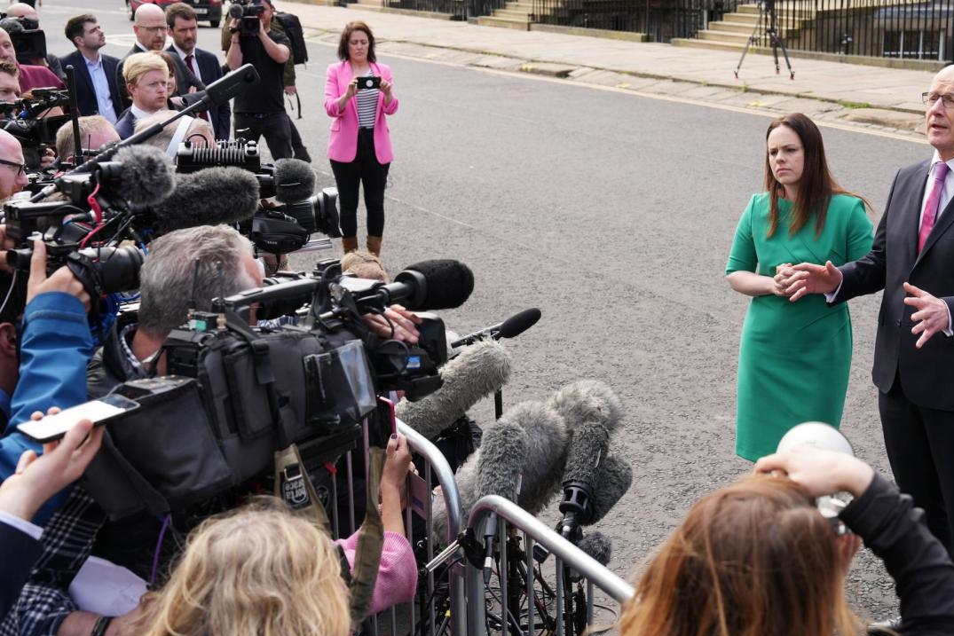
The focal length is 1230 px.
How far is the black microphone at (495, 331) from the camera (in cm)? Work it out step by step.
Edges: (452, 349), (541, 310)
True size across the view ≈ 32.8 cm
Apparent size = √((541 − 452)² + (349 − 310)²) = 97 px
Depth = focal length × true size ÷ apparent size = 1230 × 32.8 ÷ 97 = 415.9 cm
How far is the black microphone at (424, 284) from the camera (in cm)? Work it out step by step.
Edges: (385, 290), (474, 286)
True size across the view ≈ 24.1 cm
Apparent size = √((474 − 385)² + (290 − 286)²) = 89 px
Depth = focal length × true size ÷ apparent size = 1230 × 24.1 ÷ 89 = 333.1 cm
